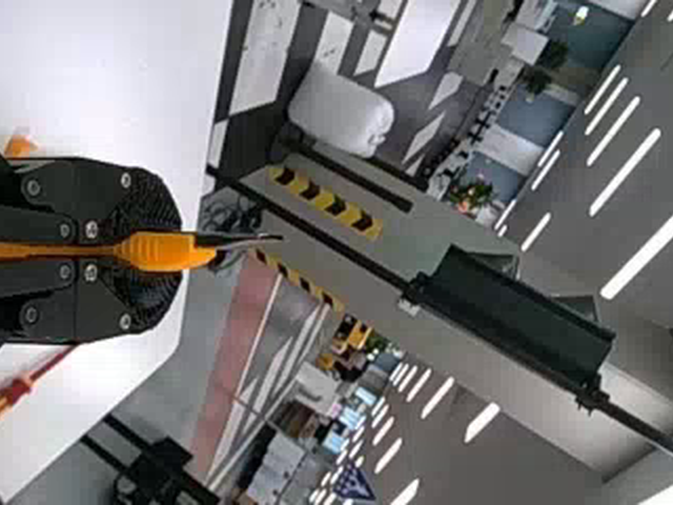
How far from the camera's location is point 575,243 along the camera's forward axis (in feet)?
19.891

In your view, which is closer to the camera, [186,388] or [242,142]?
[242,142]

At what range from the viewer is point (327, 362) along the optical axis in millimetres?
10498

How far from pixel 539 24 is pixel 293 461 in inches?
380.78

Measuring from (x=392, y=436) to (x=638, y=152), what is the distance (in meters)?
6.226

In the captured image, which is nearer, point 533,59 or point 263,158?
point 263,158

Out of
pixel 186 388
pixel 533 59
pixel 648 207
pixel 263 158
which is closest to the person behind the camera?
pixel 263 158

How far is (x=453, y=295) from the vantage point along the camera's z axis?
1.881 meters

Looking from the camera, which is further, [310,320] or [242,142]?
[310,320]

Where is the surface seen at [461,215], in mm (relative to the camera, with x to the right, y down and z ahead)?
(817, -242, 3011)

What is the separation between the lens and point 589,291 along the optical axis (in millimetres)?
2934

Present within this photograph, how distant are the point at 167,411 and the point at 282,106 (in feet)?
8.786

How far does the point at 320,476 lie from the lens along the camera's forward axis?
9.384 m

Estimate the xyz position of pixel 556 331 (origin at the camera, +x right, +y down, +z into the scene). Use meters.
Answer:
(0.858, 0.309, 1.801)

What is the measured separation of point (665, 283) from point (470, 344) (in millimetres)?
1803

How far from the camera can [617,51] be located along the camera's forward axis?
11.067 metres

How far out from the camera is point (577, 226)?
644.3 cm

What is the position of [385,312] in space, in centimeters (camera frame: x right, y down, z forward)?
(30.8, 37.7, 288.4)

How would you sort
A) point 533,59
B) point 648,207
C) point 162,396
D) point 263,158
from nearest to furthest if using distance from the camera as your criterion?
point 263,158 → point 162,396 → point 648,207 → point 533,59

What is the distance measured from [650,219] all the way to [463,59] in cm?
321.9

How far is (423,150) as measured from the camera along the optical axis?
27.692 feet

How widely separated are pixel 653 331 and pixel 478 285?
1764 millimetres

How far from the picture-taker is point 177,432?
4.296 meters
